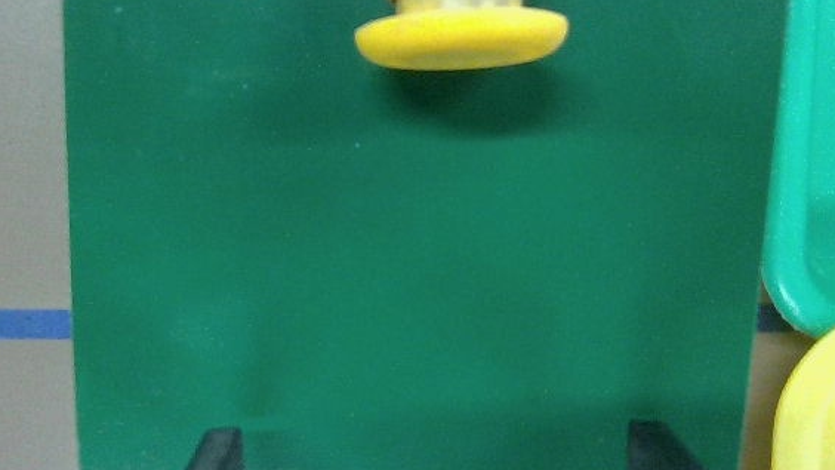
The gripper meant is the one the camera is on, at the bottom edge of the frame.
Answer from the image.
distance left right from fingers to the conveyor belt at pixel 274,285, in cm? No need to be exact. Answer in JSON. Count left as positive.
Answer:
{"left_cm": 3}
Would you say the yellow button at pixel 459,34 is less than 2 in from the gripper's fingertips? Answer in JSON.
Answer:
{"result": false}
